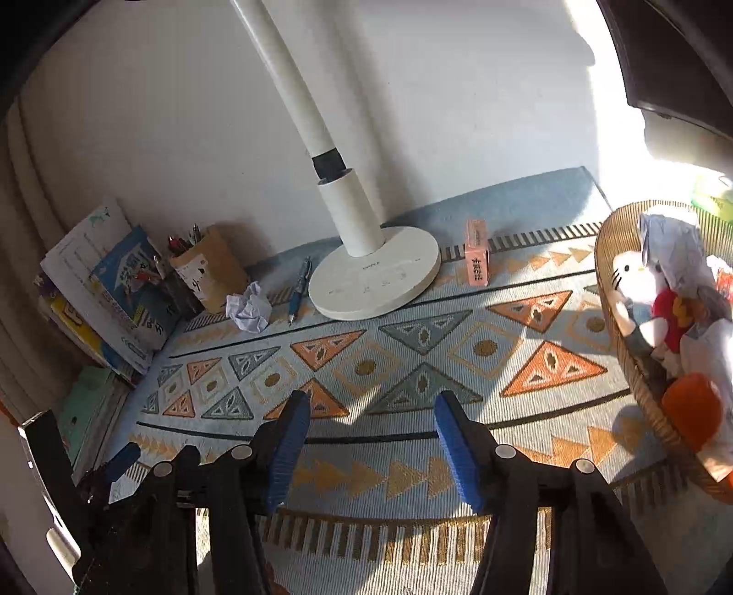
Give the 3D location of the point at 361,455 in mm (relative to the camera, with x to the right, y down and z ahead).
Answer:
(-6, 92, 184)

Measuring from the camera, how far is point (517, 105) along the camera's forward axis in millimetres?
234

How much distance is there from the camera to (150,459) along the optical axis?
0.809ft

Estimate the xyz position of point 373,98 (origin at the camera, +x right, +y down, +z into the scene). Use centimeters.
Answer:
(0.5, -27.2, 26.0)

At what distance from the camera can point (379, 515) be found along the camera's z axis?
14.9cm

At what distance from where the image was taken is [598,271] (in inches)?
4.93

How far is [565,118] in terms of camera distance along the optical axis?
22.6 centimetres

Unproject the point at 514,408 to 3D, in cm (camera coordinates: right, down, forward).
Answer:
(9.7, 5.6, 16.5)

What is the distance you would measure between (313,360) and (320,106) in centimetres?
30.5

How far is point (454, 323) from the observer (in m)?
0.236

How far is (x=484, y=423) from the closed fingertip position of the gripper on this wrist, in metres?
0.089

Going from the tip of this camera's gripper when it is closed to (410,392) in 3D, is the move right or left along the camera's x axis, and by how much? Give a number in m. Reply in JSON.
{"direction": "right", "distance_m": 0.029}

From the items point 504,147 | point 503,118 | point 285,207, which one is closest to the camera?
point 503,118

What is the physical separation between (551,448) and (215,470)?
176 mm

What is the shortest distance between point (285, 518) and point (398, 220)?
14.63 inches

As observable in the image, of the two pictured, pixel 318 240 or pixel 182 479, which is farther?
pixel 318 240

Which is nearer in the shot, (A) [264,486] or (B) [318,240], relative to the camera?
(A) [264,486]

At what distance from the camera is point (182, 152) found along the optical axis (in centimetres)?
30.8

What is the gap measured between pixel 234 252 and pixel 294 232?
0.412ft

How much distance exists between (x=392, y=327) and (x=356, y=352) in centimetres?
4.0

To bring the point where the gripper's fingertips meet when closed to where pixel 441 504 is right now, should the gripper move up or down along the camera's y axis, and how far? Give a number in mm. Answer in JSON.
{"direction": "down", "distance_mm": 72}

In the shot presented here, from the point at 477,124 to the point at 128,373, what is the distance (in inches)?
26.81

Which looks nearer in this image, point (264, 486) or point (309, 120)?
point (264, 486)

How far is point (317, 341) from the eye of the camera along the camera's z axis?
0.285 m

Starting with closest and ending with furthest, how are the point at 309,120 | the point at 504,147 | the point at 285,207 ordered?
the point at 309,120 → the point at 504,147 → the point at 285,207

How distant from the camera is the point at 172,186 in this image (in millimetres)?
349

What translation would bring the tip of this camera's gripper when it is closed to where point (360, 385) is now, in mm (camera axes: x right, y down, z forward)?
(-8, 13, 99)
